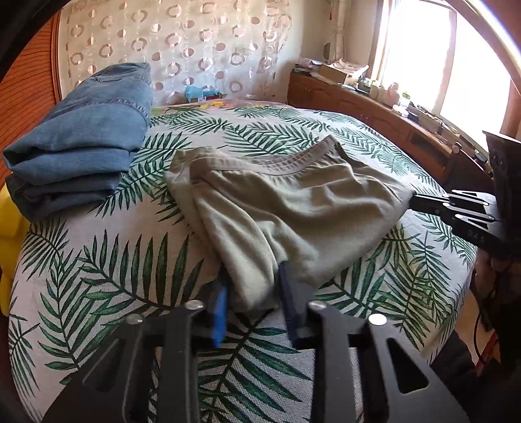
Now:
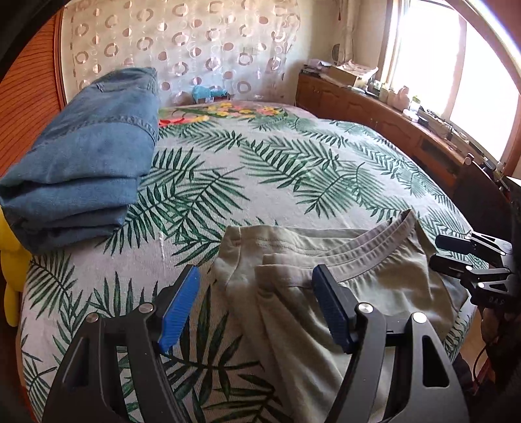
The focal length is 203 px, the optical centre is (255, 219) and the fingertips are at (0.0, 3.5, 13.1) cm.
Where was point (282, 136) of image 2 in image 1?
[265, 122]
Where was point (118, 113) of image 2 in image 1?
[116, 97]
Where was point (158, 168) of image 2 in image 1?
[149, 148]
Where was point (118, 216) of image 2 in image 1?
[111, 182]
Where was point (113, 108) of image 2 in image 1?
[111, 93]
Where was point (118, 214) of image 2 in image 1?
[111, 180]
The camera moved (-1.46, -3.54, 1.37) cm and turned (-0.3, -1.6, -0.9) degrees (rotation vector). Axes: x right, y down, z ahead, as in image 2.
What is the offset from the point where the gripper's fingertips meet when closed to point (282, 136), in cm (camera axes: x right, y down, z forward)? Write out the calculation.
In image 1: (265, 122)
Lens distortion: too large to triangulate
Depth by eye ≈ 30.6 cm
Right of the camera ≈ 4.4 cm
Down from the camera ≈ -13.3 cm
Offset = (right, down, depth) - fingertips = (4.4, -13.3, 30.6) - (0.0, 3.5, 13.1) = (4.4, -16.8, 17.5) cm
Between the fingers? no
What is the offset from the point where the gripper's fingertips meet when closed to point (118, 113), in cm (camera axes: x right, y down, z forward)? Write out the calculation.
In image 1: (116, 97)
Lens distortion: too large to triangulate
Depth by eye ≈ 14.2 cm
Right of the camera ≈ -13.2 cm
Down from the camera ≈ -10.2 cm
Offset = (right, down, depth) - fingertips = (-13.2, -10.2, 14.2) - (0.0, 3.5, 13.1) = (-13.2, -13.7, 1.1) cm
Between the fingers? no
